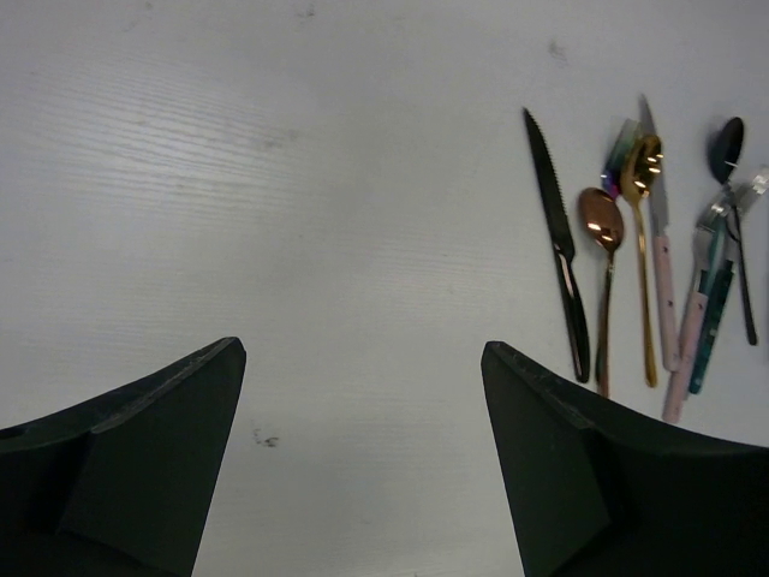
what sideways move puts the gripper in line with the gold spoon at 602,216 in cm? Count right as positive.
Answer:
+17.8
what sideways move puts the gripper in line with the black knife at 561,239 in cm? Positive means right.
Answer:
+14.4
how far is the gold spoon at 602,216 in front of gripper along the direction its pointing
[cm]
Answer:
19.7
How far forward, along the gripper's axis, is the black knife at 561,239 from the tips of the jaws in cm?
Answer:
18.0
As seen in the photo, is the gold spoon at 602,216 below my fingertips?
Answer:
no
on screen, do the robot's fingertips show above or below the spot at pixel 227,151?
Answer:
below
